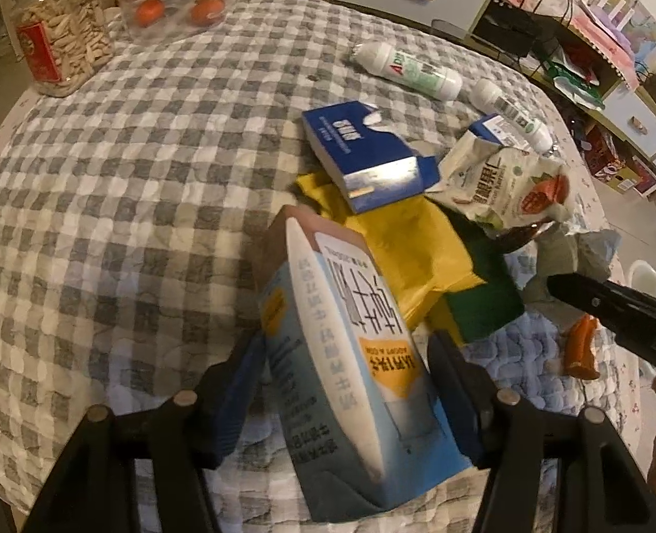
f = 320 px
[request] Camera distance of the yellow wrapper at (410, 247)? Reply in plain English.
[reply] Measured from the camera, the yellow wrapper at (410, 247) is 0.159 m away.
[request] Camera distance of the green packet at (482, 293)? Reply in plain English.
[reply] Measured from the camera, the green packet at (482, 293) is 0.177 m away.
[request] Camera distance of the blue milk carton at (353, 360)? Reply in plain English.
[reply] Measured from the camera, the blue milk carton at (353, 360) is 0.088 m away.
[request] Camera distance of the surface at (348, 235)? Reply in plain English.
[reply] Measured from the camera, the surface at (348, 235) is 0.132 m away.
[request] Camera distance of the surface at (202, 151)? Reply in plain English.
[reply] Measured from the camera, the surface at (202, 151) is 0.206 m away.
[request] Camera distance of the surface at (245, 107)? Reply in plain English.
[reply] Measured from the camera, the surface at (245, 107) is 0.228 m away.
